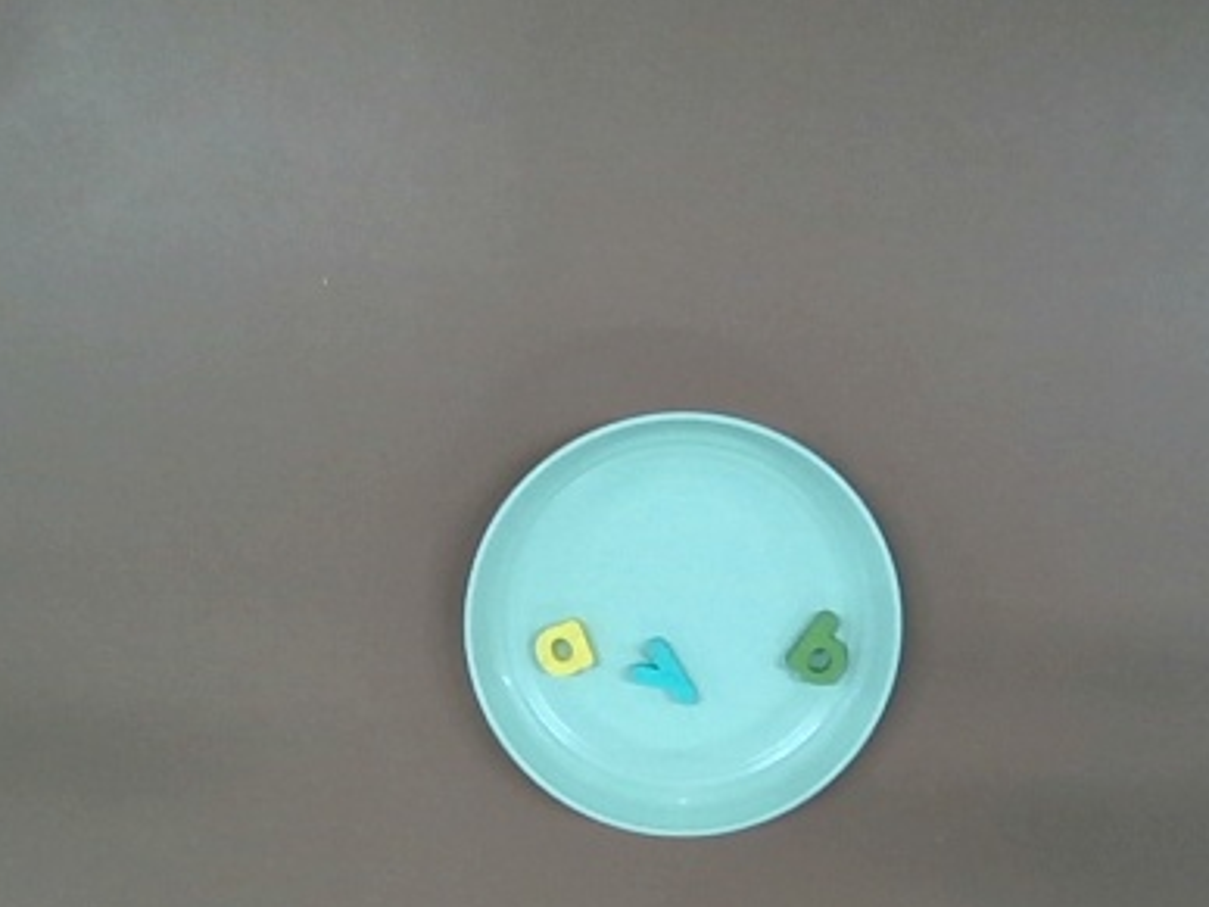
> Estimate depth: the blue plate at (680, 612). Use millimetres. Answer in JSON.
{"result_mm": 567}
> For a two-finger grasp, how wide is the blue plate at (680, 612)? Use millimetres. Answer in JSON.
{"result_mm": 199}
